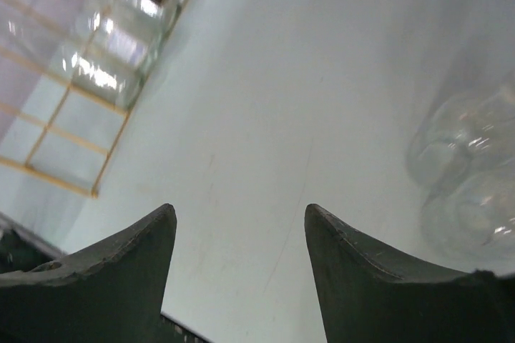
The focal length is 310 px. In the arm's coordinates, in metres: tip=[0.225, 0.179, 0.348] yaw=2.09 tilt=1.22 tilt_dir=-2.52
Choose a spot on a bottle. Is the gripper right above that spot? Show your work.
Bottle: pixel (474, 135)
Spot straight below the gripper: (301, 253)
Error right in the image ~ 0.200 m
Error up in the image ~ 0.107 m
Image right, in the arm's axes = (cos(yaw), sin(yaw)) = (cos(2.09), sin(2.09)) = (-0.496, 0.868)
Image up, in the arm's axes = (-sin(yaw), cos(yaw)) = (-0.868, -0.496)
Move = error right * image right + error up * image up = 0.200 * (-0.496, 0.868) + 0.107 * (-0.868, -0.496) = (-0.192, 0.121) m
Goal = tip + move = (0.225, 0.179) + (-0.192, 0.121) = (0.033, 0.300) m
Length of the move = sqrt((-0.192)**2 + 0.121**2) = 0.227 m
Lined up (within 0.02 m)? 0.227 >= 0.02, so no
